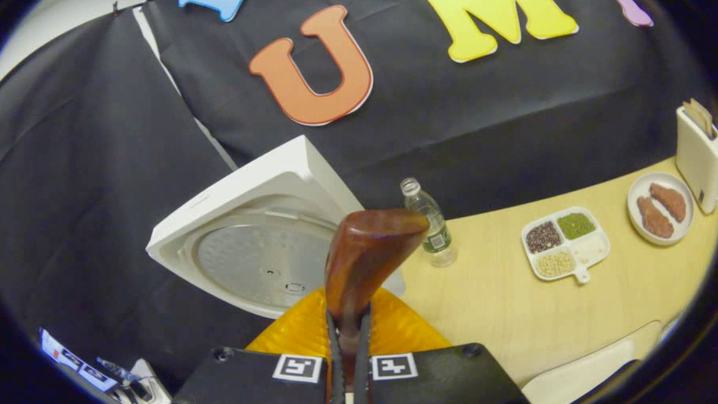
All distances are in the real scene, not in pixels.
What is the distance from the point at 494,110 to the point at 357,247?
0.55m

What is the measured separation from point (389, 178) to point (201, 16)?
2.553 ft

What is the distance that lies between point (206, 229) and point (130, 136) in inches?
29.05

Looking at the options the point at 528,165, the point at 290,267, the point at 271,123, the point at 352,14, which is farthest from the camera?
the point at 271,123

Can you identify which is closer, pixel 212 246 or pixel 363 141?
pixel 212 246

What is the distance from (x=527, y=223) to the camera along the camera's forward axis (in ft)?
1.54

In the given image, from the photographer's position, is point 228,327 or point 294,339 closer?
point 294,339

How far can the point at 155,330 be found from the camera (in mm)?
590

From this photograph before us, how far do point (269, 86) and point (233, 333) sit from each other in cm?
108.3

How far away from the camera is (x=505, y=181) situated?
0.56 meters

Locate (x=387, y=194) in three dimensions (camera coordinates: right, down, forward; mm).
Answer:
(75, -22, 670)

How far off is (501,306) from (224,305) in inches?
37.88

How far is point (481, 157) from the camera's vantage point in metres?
0.55

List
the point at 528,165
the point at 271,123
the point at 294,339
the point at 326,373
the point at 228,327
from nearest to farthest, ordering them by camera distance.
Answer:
the point at 326,373 → the point at 294,339 → the point at 528,165 → the point at 271,123 → the point at 228,327

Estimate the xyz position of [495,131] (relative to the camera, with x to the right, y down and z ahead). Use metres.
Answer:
(0.314, -0.175, 0.502)

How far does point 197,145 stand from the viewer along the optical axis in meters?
0.58

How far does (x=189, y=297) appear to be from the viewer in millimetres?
783

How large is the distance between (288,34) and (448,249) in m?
0.66

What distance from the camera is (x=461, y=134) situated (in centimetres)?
53.5

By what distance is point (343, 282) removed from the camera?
9.5 centimetres

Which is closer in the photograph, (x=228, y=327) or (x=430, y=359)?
(x=430, y=359)

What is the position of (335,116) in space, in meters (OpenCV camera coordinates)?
(-0.056, -0.237, 0.591)

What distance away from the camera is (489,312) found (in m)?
0.36
